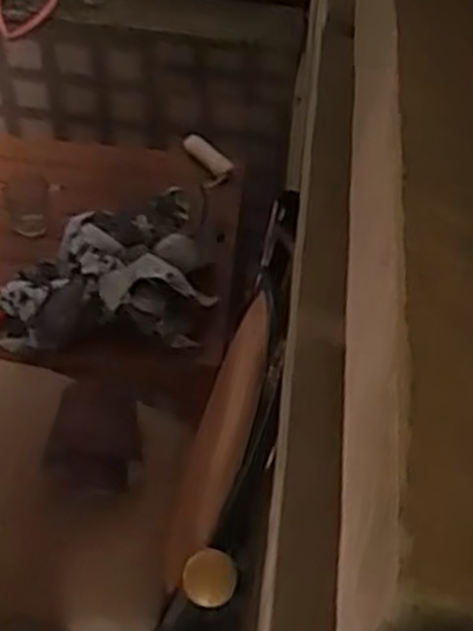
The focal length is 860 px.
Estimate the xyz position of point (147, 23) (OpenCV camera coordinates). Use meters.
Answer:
(-0.165, -0.546, 1.616)

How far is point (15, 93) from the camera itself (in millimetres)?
1752

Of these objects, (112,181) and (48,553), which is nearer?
(48,553)

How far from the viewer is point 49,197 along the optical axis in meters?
1.432

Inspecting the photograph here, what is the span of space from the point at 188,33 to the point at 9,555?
98.3 centimetres

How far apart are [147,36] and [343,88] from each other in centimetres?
92.2

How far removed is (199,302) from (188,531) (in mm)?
372

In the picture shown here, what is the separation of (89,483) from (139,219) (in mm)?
481

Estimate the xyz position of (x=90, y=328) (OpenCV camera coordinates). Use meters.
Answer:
(-0.214, 0.019, 1.286)

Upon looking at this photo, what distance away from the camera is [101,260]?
127.3 cm

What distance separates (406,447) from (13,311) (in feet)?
3.699

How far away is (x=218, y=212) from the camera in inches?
58.67

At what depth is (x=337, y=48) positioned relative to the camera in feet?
2.531

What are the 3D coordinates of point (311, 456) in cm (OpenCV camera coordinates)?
(4.7, 8.9, 54.4)

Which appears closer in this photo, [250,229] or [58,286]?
[58,286]

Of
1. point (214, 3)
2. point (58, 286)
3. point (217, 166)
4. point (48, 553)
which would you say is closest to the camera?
point (48, 553)

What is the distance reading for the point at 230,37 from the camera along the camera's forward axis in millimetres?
1603

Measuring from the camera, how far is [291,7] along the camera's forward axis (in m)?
1.622

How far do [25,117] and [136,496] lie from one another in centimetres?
96.4

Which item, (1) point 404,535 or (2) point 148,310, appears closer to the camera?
(1) point 404,535

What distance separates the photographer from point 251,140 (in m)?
1.835

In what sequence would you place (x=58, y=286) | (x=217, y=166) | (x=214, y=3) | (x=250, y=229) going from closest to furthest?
(x=58, y=286) < (x=217, y=166) < (x=214, y=3) < (x=250, y=229)

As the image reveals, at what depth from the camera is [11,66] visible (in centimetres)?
166.9
